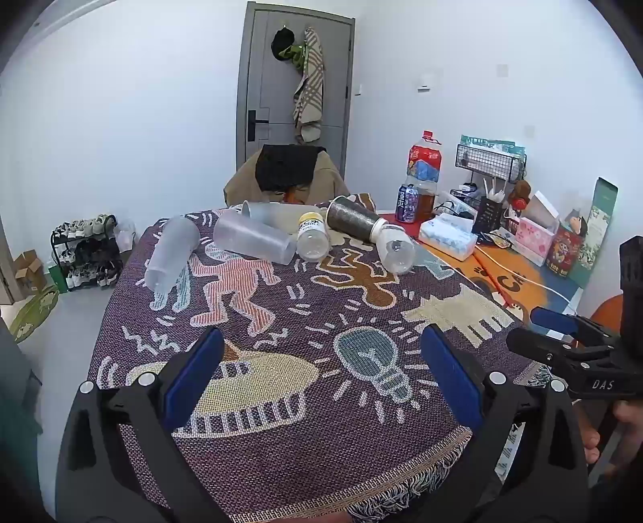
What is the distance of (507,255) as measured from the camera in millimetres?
596

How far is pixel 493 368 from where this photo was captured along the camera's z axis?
0.26 m

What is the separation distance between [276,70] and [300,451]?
201.3 centimetres

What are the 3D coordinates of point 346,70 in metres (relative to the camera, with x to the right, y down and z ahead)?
(0.204, -1.534, 1.590)

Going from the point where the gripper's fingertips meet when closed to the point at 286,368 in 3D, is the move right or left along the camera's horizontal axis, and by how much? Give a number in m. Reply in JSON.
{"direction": "left", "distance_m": 0.041}

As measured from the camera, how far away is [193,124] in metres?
1.39

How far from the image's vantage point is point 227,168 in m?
1.66

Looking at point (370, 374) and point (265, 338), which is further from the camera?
point (265, 338)

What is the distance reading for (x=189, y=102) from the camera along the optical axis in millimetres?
1300

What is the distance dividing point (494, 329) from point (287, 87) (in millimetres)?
1907

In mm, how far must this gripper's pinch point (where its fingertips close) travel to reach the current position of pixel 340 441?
157

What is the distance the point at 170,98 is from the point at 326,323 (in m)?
1.83

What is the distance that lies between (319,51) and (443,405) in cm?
205.4

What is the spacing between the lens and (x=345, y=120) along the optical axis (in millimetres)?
1817

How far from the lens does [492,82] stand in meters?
0.67

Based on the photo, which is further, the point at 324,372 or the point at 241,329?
the point at 241,329

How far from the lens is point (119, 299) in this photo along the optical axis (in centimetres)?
29.9

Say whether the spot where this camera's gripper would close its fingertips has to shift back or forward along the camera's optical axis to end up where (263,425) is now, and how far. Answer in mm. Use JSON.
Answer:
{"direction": "forward", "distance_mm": 71}

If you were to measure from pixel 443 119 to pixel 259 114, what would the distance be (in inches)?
49.16

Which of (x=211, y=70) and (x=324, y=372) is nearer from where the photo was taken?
(x=324, y=372)

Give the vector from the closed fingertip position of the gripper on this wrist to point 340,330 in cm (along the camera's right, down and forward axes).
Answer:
(2.7, 6.4, 19.6)

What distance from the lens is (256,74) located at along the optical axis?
1377mm

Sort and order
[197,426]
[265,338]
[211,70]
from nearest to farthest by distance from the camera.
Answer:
[197,426] → [265,338] → [211,70]

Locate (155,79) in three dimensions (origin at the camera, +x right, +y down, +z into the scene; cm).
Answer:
(-116.2, -125.0, 108.1)

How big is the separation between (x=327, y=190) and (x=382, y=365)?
2.901 ft

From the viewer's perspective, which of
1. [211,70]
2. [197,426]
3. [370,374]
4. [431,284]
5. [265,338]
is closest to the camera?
[197,426]

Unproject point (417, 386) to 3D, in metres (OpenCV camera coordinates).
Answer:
(0.114, 0.152, 0.250)
